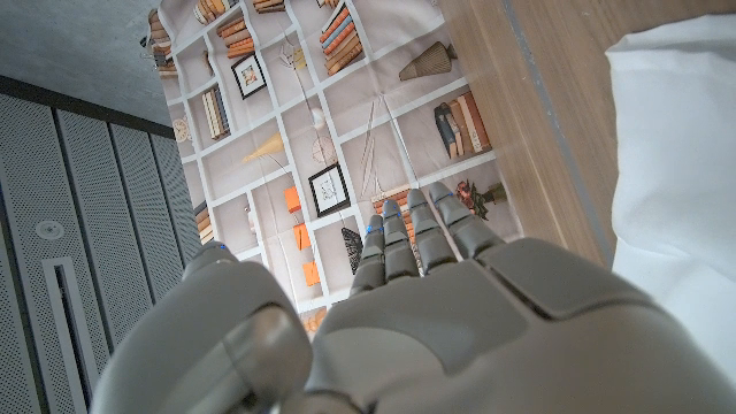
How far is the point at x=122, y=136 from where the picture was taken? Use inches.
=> 53.0 in
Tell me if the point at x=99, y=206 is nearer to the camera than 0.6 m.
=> No
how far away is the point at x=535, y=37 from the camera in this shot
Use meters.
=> 0.290 m
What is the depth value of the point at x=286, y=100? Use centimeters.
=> 72.2 cm
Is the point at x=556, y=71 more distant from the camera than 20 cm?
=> Yes
